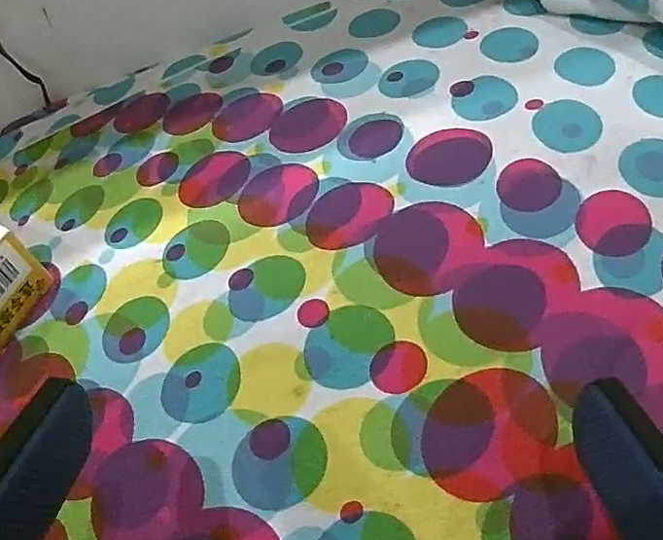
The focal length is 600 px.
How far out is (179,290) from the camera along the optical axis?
0.19 m

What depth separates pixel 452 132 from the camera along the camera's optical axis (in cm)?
19.6

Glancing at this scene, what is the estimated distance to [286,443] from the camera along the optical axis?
5.69 inches

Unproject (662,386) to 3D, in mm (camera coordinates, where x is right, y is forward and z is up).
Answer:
(77, 124, -29)

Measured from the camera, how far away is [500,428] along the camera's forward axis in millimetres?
131

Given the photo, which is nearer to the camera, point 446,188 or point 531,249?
point 531,249

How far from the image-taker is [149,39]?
28.0 cm

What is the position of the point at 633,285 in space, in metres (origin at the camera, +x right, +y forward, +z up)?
(0.079, 0.143, -0.005)

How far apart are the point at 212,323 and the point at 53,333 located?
63mm

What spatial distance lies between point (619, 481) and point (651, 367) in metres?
0.05

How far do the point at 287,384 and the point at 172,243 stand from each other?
0.07 meters

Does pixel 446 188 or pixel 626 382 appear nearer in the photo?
pixel 626 382

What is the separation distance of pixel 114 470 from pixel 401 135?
0.14 meters

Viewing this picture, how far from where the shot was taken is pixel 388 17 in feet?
0.84

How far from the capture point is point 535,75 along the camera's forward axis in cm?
20.3

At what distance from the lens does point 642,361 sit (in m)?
0.13

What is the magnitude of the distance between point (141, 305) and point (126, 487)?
2.45 inches

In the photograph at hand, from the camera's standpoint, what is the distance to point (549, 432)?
0.418ft

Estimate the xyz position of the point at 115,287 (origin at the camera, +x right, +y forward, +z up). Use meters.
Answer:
(-0.074, 0.196, -0.007)

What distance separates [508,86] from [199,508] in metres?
0.17

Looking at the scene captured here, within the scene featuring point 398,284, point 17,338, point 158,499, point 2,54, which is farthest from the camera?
point 2,54

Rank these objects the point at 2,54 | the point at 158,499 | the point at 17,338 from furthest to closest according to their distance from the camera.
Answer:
the point at 2,54 → the point at 17,338 → the point at 158,499
